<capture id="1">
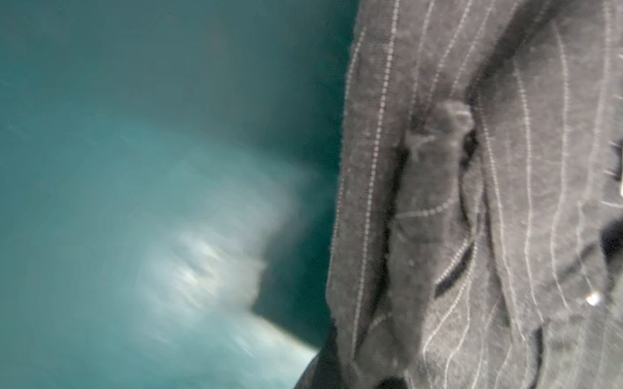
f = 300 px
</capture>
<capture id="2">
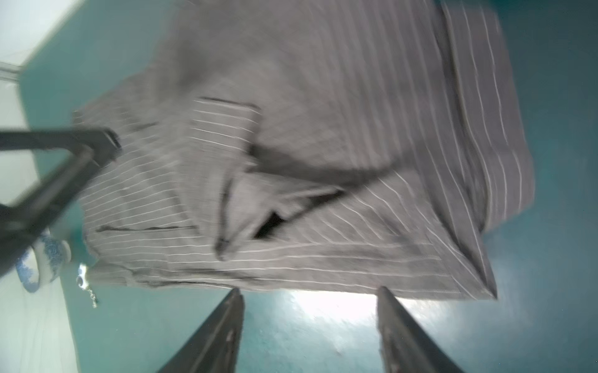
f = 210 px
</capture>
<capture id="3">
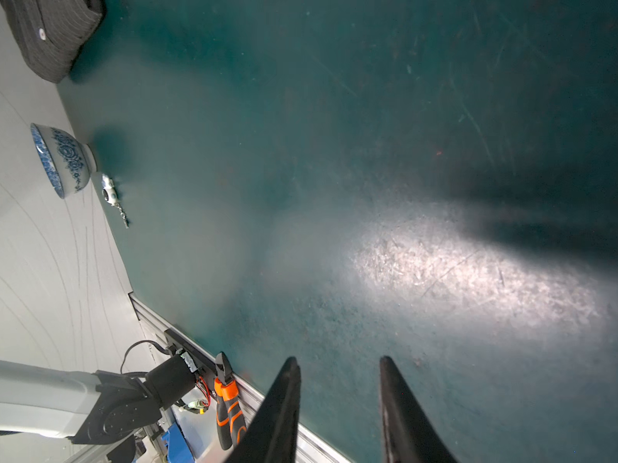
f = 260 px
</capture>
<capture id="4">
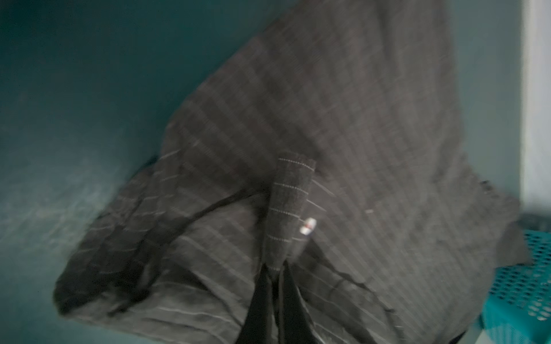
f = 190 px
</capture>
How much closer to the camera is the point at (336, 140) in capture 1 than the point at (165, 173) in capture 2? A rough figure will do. 203 mm
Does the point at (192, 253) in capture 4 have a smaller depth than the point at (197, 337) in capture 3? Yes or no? yes
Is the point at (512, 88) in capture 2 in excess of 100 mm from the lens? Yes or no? yes
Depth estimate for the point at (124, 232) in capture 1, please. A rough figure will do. ~136 mm
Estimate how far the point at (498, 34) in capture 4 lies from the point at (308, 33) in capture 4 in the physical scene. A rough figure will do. ~266 mm
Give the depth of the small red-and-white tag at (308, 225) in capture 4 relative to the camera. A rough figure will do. ~149 mm
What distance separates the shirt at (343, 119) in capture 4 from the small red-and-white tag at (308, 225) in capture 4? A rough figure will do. ~80 mm
